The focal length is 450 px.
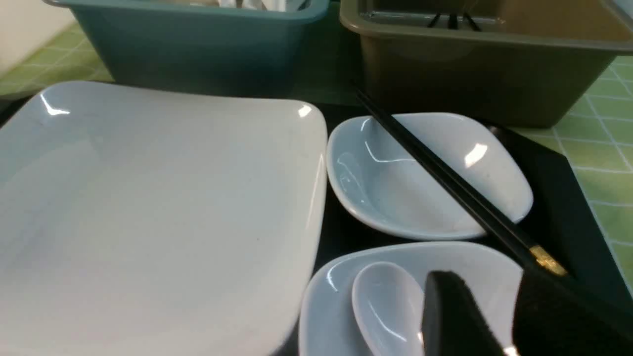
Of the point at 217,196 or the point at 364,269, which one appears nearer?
the point at 364,269

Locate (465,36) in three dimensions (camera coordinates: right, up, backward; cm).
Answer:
(10.0, 10.8, -32.5)

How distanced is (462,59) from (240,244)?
8.42 inches

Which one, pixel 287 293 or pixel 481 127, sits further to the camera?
pixel 481 127

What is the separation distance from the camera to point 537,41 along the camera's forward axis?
0.322 meters

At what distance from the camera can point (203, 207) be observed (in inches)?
12.20

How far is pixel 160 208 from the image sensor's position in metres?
0.308

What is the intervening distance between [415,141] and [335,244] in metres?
0.106

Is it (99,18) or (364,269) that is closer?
(364,269)

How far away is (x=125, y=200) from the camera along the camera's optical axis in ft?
1.023

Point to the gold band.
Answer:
(546, 260)

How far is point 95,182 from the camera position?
12.77 inches

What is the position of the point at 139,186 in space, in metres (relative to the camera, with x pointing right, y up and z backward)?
(-0.133, 0.000, -0.323)

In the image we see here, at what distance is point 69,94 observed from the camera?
0.375 m

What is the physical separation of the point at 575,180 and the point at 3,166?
421 millimetres

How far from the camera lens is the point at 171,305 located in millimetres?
253

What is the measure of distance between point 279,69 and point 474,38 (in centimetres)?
16.1

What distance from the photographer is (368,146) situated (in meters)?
0.352
